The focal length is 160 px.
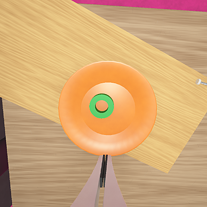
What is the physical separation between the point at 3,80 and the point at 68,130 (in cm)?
19.8

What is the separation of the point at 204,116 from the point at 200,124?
0.02 metres

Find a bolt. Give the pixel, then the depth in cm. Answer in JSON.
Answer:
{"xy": [199, 82], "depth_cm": 37.2}

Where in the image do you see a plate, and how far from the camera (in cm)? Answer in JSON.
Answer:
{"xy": [124, 115], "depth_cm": 40.9}

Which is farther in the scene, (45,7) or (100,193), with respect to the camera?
(100,193)

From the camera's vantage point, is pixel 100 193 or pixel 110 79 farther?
pixel 100 193

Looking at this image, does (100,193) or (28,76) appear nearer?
(28,76)

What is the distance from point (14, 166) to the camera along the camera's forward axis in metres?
0.46

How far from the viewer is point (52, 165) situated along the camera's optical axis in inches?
17.81

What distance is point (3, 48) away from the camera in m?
0.40

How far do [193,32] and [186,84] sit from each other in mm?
123

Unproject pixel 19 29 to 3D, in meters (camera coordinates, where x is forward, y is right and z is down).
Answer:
(0.384, -0.191, -0.171)

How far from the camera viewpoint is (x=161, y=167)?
438mm

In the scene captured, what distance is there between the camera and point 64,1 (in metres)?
0.37

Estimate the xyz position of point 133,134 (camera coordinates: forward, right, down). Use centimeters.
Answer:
(41.0, 7.9, 8.1)

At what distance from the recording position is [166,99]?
1.310 feet

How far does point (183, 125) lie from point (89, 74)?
28.0 centimetres

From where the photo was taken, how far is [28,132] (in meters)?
0.43

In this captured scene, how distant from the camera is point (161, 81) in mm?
391
